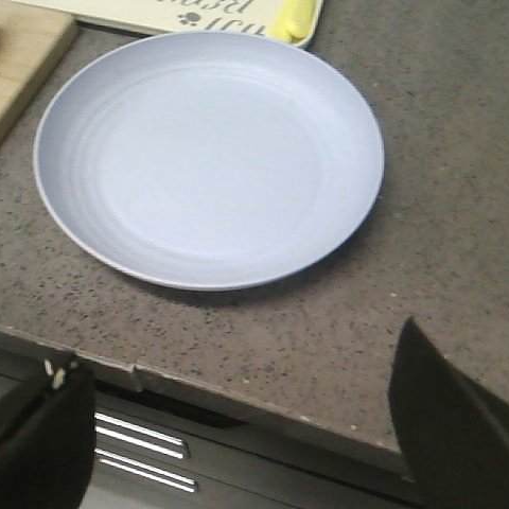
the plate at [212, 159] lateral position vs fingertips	left by 1.7 centimetres
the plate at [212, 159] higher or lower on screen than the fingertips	higher
